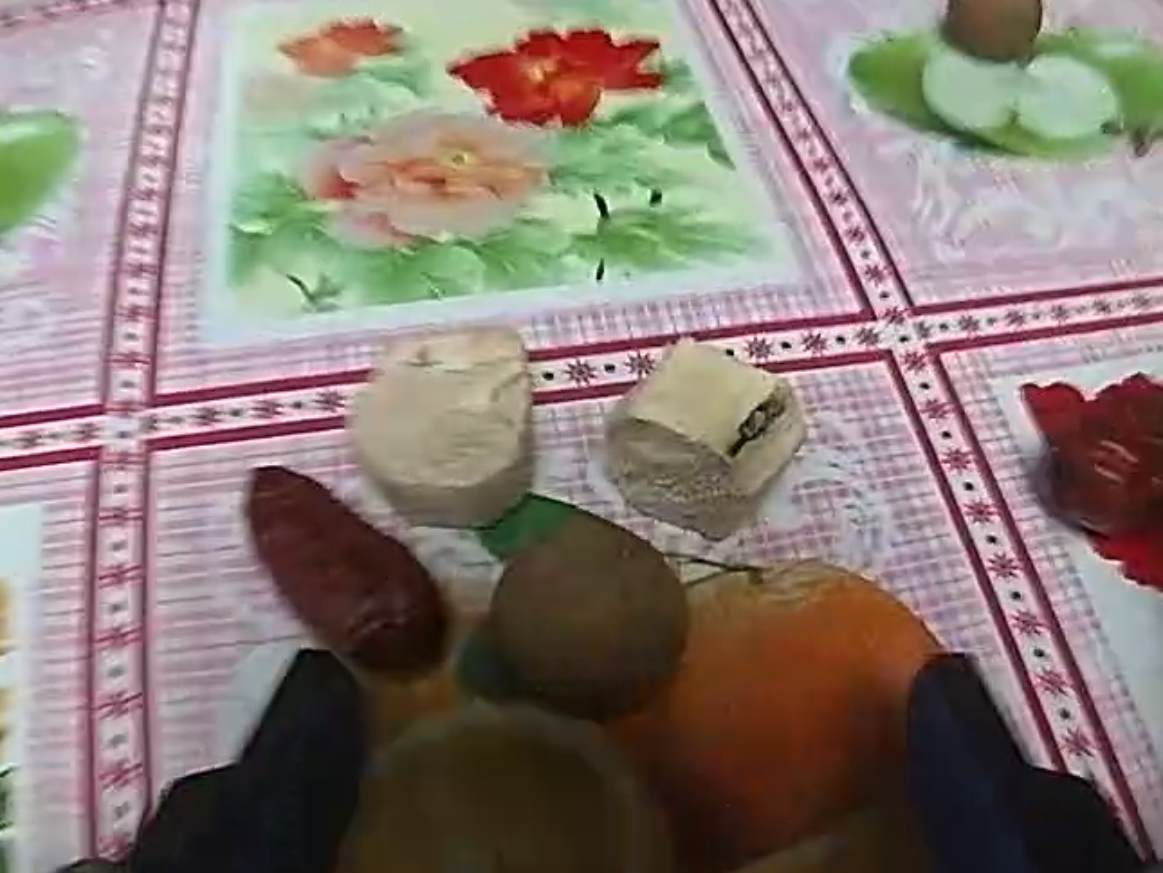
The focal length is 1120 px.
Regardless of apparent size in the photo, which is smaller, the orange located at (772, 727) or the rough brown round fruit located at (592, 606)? the rough brown round fruit
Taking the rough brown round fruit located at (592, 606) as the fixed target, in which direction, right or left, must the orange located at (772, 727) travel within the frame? left
